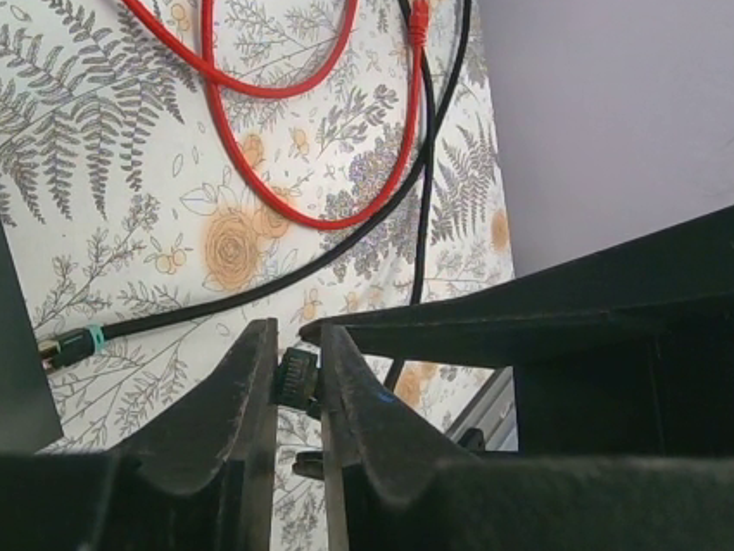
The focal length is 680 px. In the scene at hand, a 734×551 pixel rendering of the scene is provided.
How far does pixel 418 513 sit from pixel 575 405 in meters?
0.168

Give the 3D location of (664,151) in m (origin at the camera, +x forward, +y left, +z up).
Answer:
(0.635, -0.268, 0.113)

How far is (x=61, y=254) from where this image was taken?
27.8 cm

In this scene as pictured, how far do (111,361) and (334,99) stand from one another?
0.742 feet

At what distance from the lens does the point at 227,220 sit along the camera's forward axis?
1.181 ft

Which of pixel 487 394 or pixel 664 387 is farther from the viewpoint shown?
pixel 487 394

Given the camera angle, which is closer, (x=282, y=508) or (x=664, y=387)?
(x=664, y=387)

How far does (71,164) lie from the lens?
0.280 metres

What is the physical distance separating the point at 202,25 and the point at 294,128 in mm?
89

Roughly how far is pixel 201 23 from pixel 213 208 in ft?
0.311

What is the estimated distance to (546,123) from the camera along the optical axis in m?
0.675

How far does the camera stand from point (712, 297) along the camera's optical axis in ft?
0.520

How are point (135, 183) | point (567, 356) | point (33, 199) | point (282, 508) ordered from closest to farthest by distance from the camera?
1. point (567, 356)
2. point (33, 199)
3. point (135, 183)
4. point (282, 508)

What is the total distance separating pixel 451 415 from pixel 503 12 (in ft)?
1.241

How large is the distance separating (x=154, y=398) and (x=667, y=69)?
1.701 ft

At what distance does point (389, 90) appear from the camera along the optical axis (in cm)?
49.3

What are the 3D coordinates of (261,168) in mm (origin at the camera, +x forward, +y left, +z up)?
(382, 60, 61)

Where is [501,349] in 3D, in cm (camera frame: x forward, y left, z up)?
(19.0, -3.6, -2.0)

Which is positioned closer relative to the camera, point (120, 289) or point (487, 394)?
point (120, 289)

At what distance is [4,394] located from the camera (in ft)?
0.764

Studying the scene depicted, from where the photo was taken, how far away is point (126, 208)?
305 millimetres

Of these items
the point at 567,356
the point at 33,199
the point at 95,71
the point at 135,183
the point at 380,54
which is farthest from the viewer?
the point at 380,54

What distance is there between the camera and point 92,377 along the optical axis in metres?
0.293
